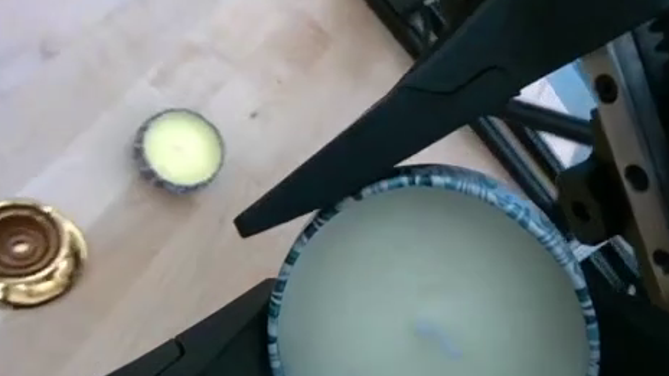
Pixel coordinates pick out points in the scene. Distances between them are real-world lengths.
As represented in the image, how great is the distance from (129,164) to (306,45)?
0.20 m

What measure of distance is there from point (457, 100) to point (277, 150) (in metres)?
0.35

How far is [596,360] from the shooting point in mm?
78

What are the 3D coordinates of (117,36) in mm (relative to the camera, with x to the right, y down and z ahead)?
(-166, -116, 378)

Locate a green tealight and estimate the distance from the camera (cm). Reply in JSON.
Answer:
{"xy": [180, 149], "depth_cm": 35.8}

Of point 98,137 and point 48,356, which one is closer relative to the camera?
point 48,356

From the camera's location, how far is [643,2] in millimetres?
71

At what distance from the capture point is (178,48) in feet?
1.31

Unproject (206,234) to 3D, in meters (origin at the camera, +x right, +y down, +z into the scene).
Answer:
(-0.102, 0.038, 0.386)

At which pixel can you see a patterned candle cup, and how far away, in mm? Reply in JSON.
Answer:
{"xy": [436, 323], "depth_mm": 86}

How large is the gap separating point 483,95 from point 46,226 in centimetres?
33.5

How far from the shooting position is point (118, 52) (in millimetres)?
377

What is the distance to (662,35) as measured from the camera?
3.55 inches

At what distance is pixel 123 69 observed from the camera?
376mm

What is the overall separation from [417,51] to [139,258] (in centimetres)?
35.8

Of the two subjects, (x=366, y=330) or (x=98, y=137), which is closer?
(x=366, y=330)

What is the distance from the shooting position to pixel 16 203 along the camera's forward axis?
0.33 meters

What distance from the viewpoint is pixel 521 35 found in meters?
0.08

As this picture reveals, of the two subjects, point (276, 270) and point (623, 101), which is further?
point (276, 270)
